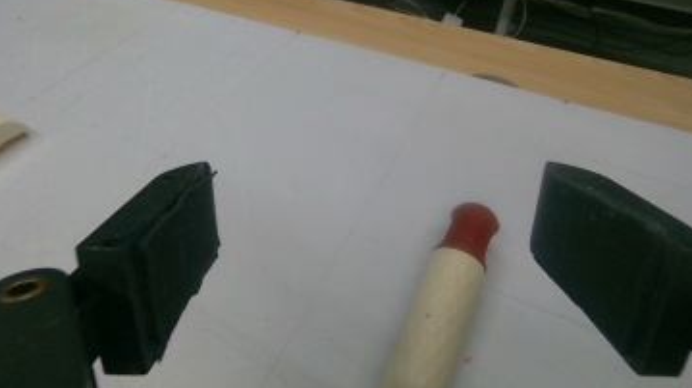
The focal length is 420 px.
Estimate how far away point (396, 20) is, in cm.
37.7
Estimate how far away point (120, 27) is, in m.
0.341
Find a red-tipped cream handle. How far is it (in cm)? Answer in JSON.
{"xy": [432, 336], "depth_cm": 15.1}
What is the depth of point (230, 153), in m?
0.242
